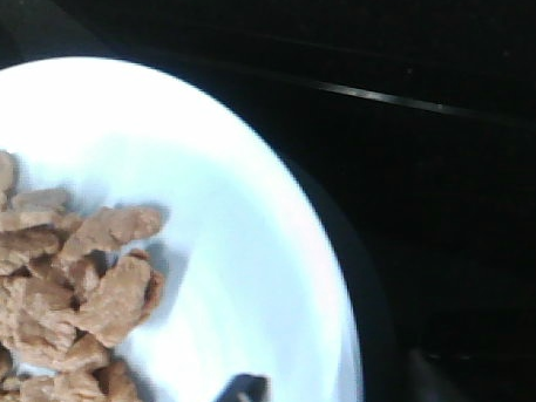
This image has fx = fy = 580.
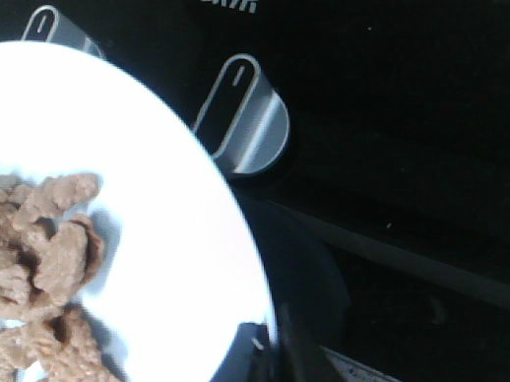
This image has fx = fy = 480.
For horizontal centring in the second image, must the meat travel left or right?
right
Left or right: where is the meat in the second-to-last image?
left
